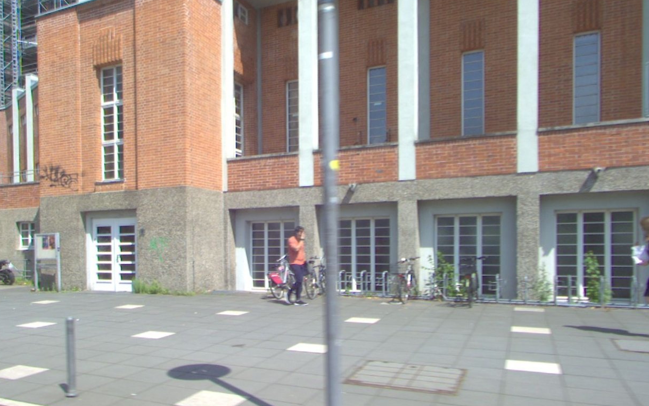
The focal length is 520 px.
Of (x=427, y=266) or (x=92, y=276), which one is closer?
(x=427, y=266)

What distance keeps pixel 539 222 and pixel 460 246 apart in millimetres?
2135

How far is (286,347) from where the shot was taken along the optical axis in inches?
308

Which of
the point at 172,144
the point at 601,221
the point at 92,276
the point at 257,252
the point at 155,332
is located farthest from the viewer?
the point at 257,252

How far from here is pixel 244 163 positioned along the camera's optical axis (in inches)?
656

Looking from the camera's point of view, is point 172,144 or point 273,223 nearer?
point 172,144

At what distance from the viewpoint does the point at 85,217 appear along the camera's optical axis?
16417mm

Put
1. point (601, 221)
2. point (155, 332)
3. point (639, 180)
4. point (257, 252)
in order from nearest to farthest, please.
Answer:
point (155, 332) < point (639, 180) < point (601, 221) < point (257, 252)

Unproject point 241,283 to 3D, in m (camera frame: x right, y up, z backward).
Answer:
(-2.74, -2.54, -16.90)

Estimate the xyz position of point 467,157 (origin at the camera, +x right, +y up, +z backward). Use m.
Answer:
(3.65, 1.10, -14.41)

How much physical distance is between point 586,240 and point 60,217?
1552 centimetres

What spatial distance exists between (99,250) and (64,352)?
989cm

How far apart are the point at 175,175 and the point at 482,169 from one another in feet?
27.6

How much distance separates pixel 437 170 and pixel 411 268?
316 cm

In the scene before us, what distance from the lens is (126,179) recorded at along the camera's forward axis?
51.9 feet

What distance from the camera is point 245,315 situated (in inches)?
441

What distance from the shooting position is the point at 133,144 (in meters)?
15.9

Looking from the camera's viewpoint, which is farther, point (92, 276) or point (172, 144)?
point (92, 276)

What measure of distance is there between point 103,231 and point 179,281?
369 cm

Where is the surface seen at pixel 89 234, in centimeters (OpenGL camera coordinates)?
(-775, -96, -1640)

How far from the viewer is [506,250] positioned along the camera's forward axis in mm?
14407

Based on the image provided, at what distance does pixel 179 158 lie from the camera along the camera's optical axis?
49.4ft

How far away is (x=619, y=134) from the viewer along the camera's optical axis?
13339 millimetres
